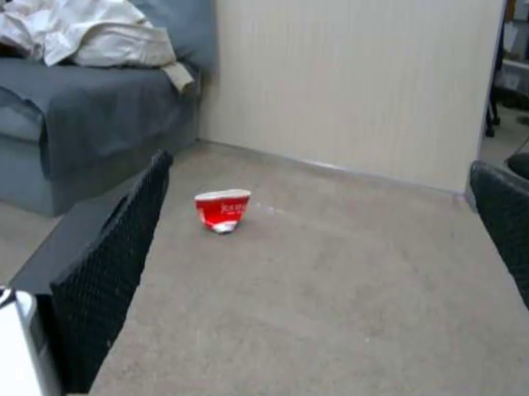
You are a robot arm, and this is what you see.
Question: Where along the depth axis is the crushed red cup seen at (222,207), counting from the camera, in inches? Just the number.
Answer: 39.9

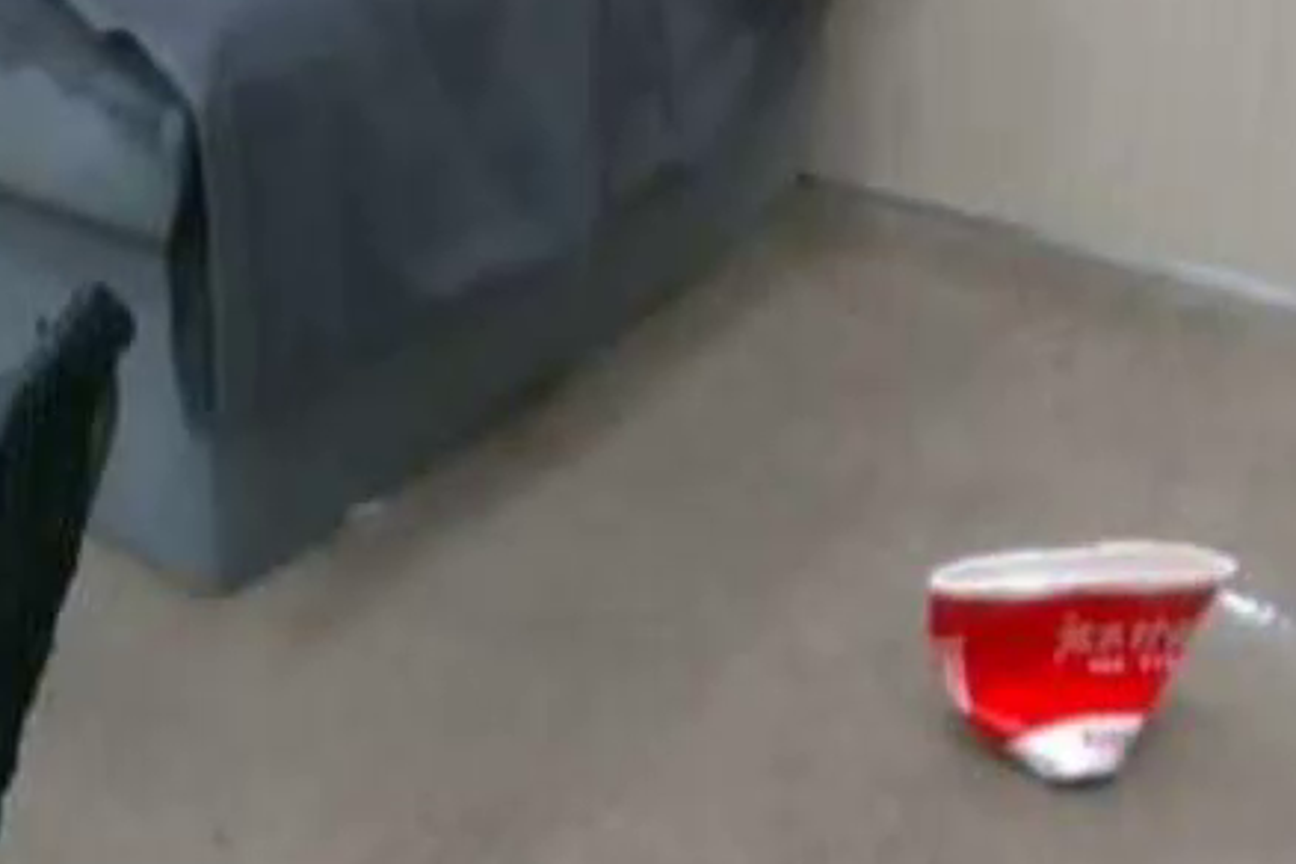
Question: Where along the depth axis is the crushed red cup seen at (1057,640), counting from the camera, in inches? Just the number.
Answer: 28.8

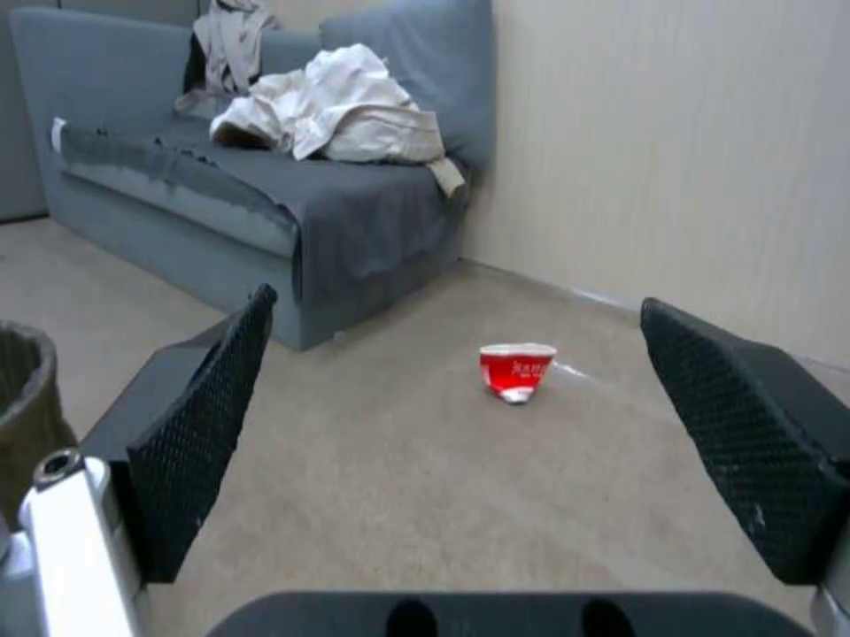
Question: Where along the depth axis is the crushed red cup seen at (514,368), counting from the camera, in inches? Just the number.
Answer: 34.7

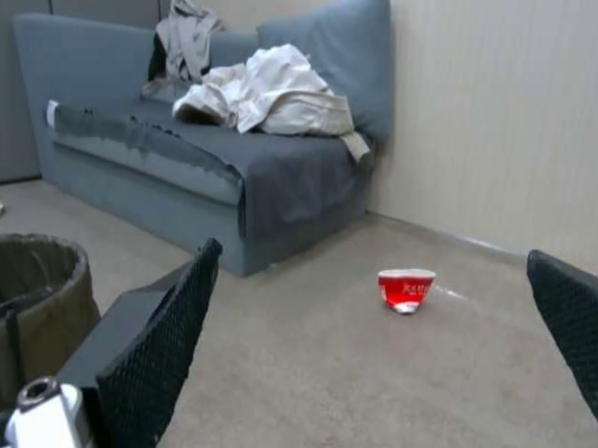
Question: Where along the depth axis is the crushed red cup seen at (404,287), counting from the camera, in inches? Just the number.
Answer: 38.9

